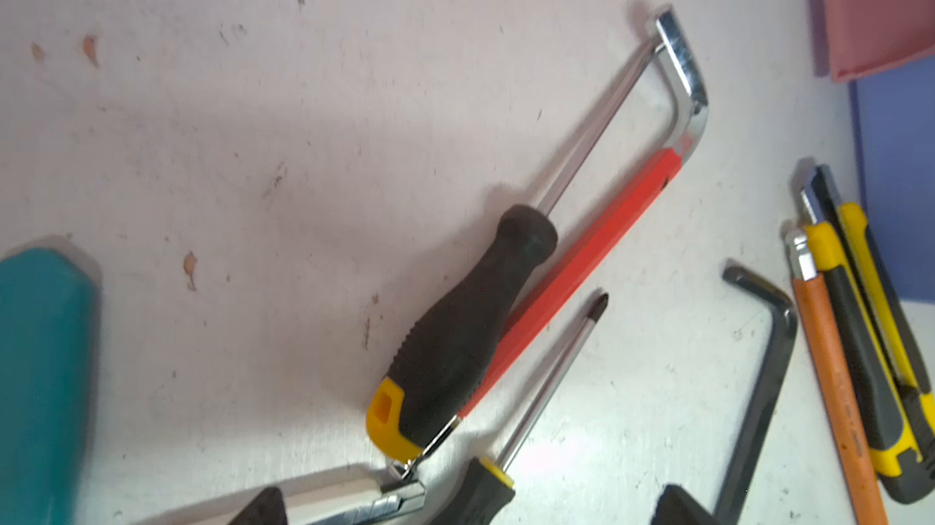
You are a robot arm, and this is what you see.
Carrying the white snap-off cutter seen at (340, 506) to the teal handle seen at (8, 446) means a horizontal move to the left in the frame.
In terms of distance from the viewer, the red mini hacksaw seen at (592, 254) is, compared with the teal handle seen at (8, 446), farther.
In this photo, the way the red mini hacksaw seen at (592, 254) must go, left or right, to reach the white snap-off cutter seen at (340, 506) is left.
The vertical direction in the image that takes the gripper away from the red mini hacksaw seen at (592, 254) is down.
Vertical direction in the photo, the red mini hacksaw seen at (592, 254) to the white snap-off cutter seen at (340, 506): down.
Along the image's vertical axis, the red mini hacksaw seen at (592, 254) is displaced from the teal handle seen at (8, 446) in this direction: up.
